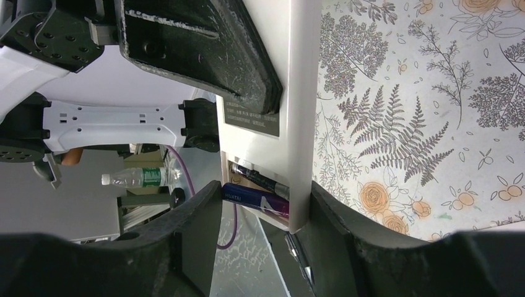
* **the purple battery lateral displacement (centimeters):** left 0.6
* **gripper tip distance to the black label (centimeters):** 4.6
